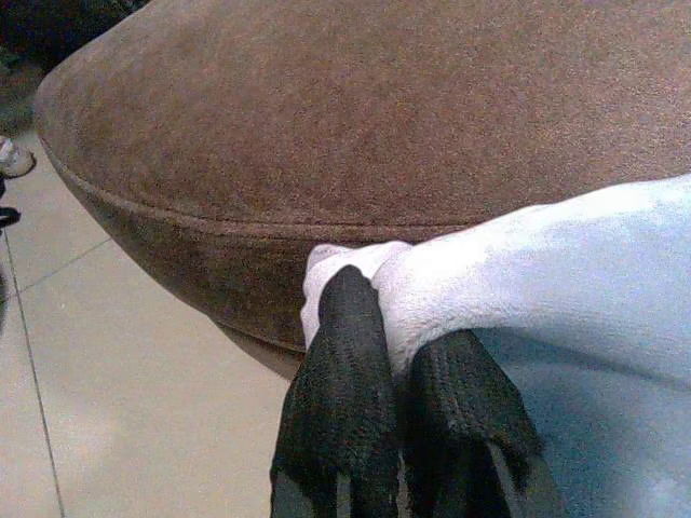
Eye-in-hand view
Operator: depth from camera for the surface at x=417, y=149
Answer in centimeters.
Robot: 18 centimetres
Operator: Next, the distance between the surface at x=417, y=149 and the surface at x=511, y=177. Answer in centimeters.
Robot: 4 centimetres
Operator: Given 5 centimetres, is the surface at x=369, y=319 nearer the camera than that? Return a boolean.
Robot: false
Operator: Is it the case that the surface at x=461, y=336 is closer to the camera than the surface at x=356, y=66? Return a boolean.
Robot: true
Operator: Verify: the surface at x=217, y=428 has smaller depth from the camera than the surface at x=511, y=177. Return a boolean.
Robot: false
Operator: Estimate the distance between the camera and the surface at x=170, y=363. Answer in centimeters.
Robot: 60 centimetres
